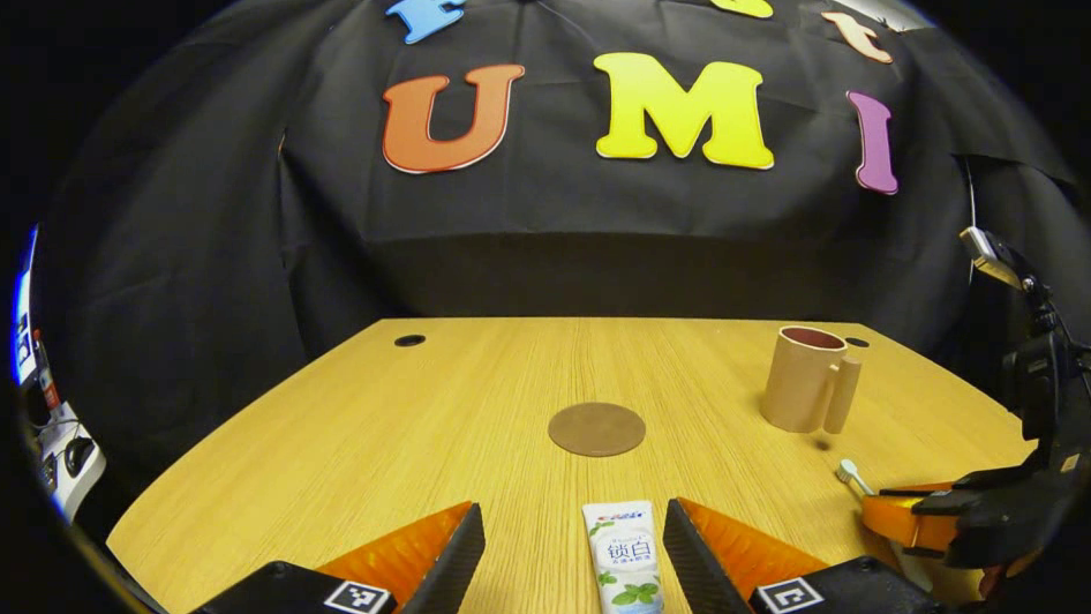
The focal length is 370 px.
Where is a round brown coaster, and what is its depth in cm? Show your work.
Location: (595, 429)
Edge pixels: (547, 429), (645, 429)
Apparent size = 645 − 547 = 98 px
True size ≈ 8.9 cm
Depth = focal length × true size ÷ apparent size = 370 × 8.9 ÷ 98 = 33.6 cm
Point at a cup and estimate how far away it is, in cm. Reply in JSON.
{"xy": [809, 379], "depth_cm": 28.1}
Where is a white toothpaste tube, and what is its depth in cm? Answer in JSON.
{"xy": [630, 592], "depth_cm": 15.3}
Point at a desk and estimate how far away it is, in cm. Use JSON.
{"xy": [398, 432], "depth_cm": 31.3}
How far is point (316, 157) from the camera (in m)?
0.49
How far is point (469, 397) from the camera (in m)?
0.39
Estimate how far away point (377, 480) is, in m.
0.24
